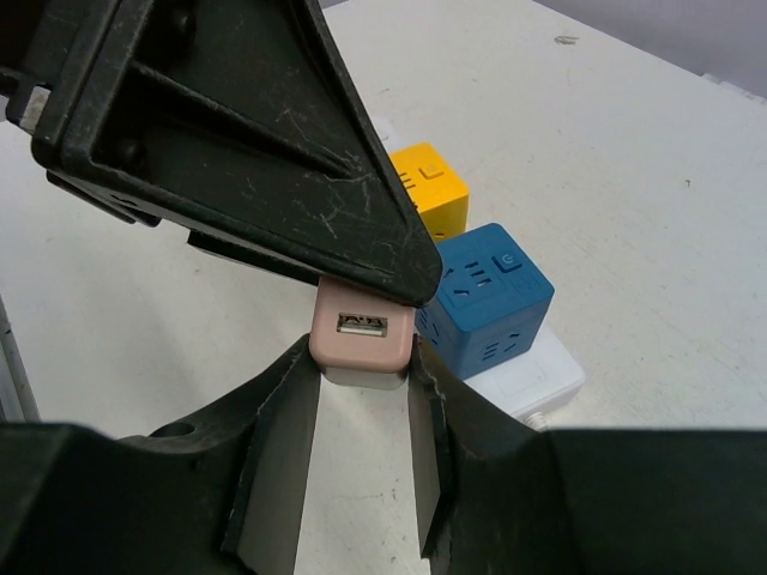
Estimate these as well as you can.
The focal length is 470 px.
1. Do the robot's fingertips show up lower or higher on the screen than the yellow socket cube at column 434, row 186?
lower
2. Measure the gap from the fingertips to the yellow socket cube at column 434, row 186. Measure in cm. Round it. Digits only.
17
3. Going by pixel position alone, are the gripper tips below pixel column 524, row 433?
no
